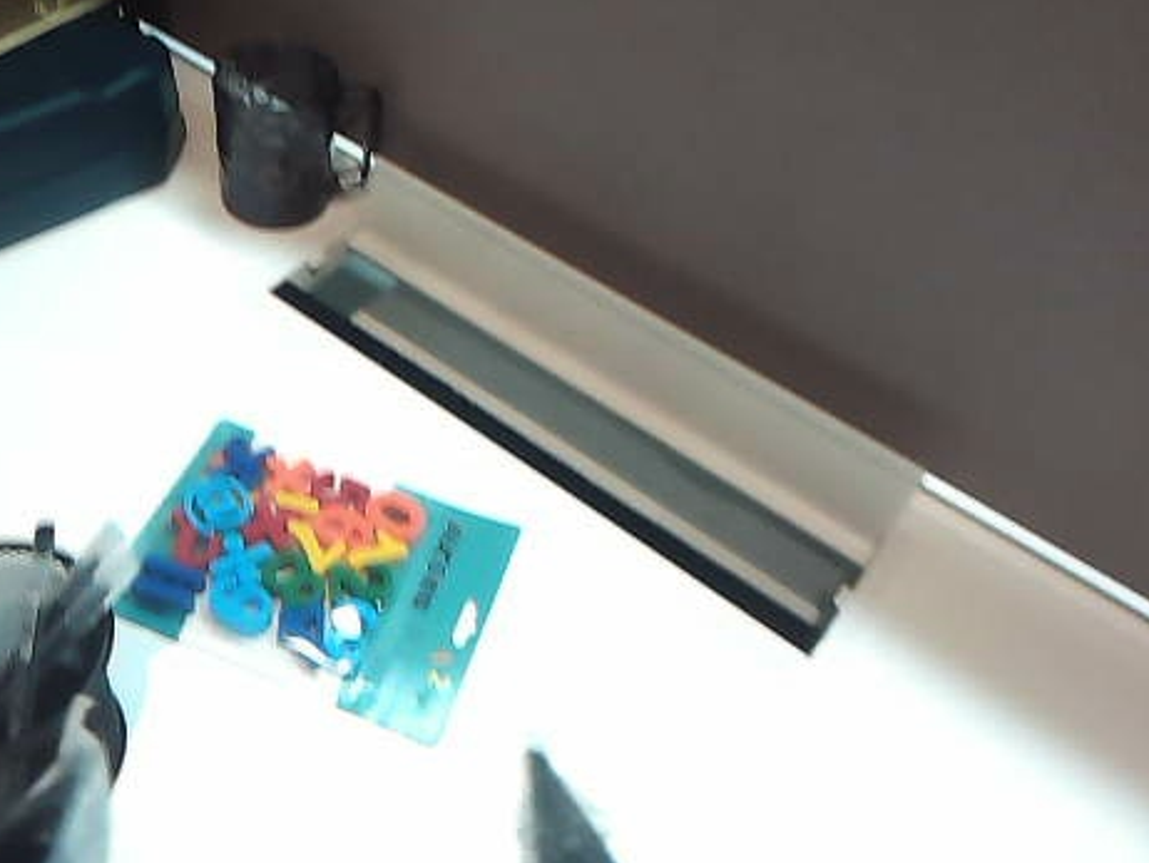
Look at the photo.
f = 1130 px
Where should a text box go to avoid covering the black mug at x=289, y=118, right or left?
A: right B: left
A

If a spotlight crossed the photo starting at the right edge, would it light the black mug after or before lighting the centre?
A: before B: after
B

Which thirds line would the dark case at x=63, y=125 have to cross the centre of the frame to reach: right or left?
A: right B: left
A

